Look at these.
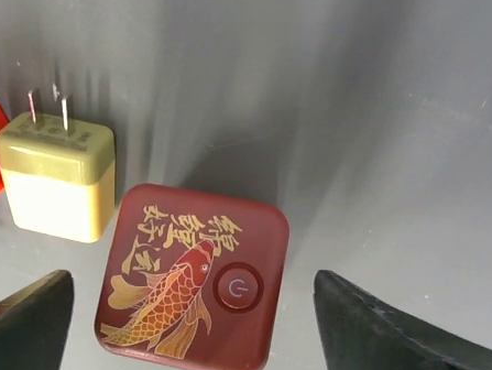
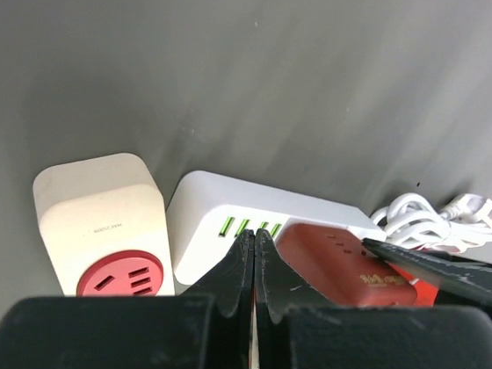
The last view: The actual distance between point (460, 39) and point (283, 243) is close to 18.1 cm.
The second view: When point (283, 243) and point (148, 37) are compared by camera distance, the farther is point (283, 243).
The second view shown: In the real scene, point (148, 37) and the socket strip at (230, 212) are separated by 7.9 cm, point to point.
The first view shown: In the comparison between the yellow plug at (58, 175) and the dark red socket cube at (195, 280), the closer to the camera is the dark red socket cube.
